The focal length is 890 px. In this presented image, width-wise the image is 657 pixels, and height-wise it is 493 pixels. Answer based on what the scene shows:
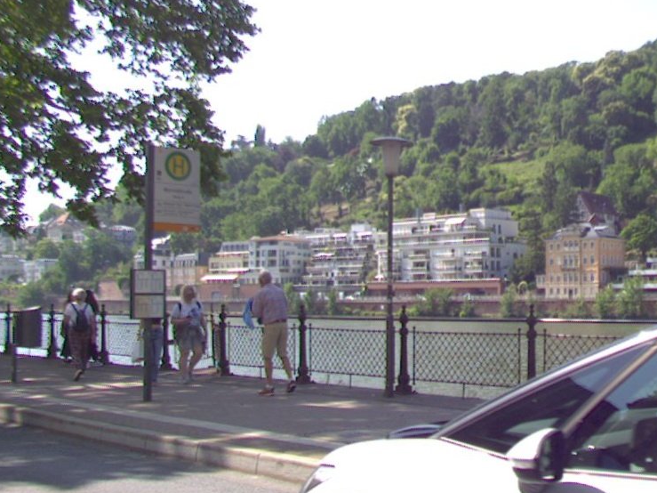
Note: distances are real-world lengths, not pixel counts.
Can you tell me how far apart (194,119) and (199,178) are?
1188 centimetres

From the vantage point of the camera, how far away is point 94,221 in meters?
24.9

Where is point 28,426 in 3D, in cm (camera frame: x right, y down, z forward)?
(-357, 216, 1174)

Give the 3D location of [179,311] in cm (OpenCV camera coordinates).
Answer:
(-245, 109, 1596)

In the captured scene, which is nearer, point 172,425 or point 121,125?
point 172,425

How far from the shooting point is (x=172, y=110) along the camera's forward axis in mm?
25553

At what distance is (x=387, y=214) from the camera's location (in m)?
12.9

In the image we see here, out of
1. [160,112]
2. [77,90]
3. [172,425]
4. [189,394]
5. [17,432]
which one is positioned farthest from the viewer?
[77,90]

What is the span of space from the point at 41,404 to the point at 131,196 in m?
11.9

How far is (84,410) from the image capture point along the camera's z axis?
13.2 metres

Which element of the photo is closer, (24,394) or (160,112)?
(24,394)

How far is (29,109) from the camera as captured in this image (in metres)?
24.4

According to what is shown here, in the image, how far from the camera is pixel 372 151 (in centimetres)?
1314

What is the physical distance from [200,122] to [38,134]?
6.07 metres

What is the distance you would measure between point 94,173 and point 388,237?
47.0 ft

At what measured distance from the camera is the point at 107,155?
2485cm

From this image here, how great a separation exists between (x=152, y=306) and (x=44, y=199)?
13.3 m

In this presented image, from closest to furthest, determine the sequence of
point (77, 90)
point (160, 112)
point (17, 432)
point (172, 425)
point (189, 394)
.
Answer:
point (172, 425) < point (17, 432) < point (189, 394) < point (160, 112) < point (77, 90)

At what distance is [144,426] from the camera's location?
1085 centimetres

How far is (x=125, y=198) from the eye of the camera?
83.7 ft

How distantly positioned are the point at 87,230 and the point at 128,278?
12791 mm

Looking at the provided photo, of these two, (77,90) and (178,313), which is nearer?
(178,313)

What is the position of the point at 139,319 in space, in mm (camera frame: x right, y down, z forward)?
(-2460, 970, 12673)
